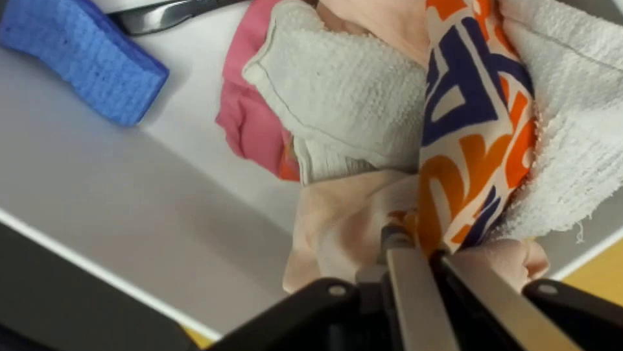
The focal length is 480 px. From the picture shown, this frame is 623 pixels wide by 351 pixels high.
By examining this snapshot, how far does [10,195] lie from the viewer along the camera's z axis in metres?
0.263

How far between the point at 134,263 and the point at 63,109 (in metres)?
0.132

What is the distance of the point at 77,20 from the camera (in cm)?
32.8

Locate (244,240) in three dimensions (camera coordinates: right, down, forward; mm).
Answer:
(-56, 55, 399)

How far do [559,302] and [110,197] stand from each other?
28.9 centimetres

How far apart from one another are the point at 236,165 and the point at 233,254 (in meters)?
0.081

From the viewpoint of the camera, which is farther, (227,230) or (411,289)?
(227,230)

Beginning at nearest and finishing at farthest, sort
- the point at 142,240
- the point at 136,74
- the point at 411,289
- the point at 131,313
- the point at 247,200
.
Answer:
the point at 411,289 → the point at 142,240 → the point at 136,74 → the point at 247,200 → the point at 131,313

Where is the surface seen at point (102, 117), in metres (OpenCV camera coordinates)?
(-0.161, -0.044, 0.371)

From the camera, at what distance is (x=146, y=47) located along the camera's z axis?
0.363 m

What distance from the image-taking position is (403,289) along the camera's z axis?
10.7 centimetres

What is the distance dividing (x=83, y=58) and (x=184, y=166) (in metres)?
0.111

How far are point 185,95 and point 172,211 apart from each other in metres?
0.093

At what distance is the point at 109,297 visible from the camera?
0.495m

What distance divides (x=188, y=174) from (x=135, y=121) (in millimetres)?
61

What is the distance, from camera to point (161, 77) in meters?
0.346

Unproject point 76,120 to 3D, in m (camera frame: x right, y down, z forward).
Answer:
(-0.169, -0.040, 0.349)

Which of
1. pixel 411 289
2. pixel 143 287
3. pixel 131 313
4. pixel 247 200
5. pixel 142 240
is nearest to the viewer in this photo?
pixel 411 289

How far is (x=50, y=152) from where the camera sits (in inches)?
12.19

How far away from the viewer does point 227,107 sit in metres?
0.372

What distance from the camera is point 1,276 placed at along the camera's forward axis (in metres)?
0.477

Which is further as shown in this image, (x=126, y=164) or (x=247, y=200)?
(x=247, y=200)

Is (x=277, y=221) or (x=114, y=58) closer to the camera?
(x=114, y=58)
